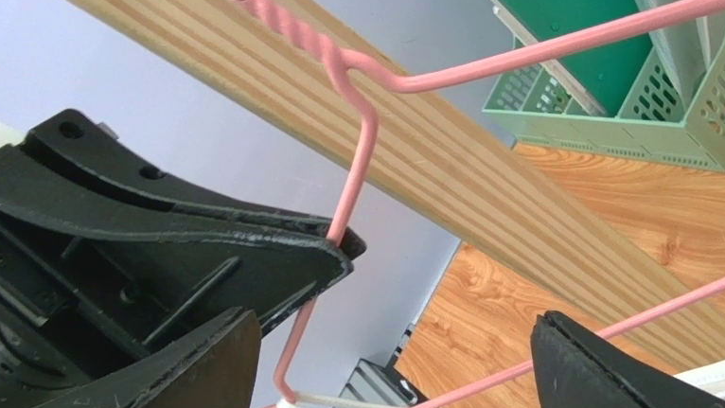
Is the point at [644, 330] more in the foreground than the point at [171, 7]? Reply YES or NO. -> NO
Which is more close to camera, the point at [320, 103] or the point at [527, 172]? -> the point at [320, 103]
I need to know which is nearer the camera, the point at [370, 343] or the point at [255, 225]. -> the point at [255, 225]
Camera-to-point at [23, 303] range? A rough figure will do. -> 194 millimeters
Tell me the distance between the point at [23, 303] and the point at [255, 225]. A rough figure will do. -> 78 millimeters
